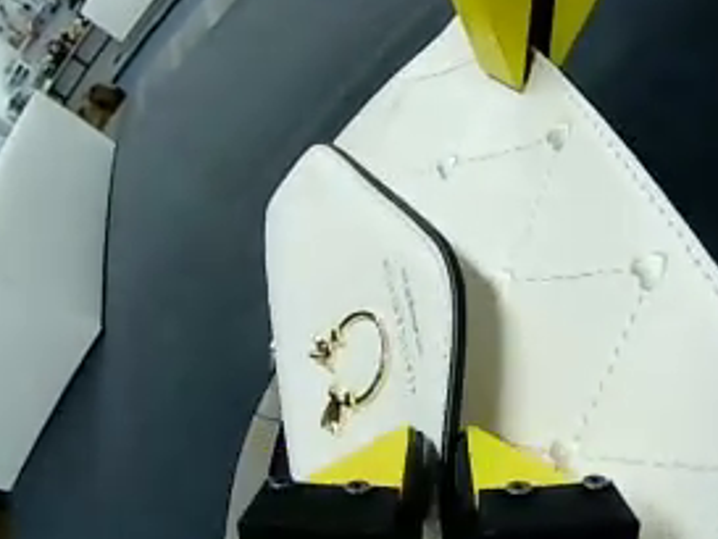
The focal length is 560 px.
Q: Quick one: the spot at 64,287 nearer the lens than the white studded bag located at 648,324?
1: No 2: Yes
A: 1
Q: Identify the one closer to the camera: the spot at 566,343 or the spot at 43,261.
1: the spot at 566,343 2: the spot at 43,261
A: 1
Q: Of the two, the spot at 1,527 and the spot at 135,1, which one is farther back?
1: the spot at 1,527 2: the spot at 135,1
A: 2
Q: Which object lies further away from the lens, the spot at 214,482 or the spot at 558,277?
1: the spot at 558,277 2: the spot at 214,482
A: 2
